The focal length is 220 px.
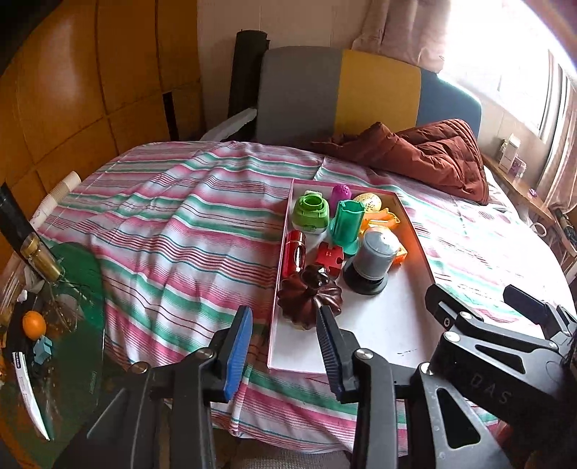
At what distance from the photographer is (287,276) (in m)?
0.236

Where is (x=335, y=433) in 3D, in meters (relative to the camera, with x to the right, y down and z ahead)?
(0.047, 0.165, 0.148)

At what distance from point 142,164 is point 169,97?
2.236 feet

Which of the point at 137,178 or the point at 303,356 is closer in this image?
the point at 303,356

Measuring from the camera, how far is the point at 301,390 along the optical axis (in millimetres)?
174

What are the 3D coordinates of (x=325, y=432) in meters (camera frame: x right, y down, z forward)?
(0.038, 0.164, 0.150)

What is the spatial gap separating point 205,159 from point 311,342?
1.520 feet

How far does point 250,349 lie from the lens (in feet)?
0.653

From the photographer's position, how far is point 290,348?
202 mm

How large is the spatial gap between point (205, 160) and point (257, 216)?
25.8 centimetres

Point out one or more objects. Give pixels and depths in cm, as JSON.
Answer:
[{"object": "pink tray", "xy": [398, 308], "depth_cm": 23.0}]

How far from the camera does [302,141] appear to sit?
970mm

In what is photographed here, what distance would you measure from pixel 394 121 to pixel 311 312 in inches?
38.71

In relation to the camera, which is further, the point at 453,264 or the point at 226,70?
the point at 226,70

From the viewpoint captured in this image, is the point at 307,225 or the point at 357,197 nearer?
the point at 307,225

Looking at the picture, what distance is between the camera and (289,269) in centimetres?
24.1

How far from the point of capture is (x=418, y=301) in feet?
0.769

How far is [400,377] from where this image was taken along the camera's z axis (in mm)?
65
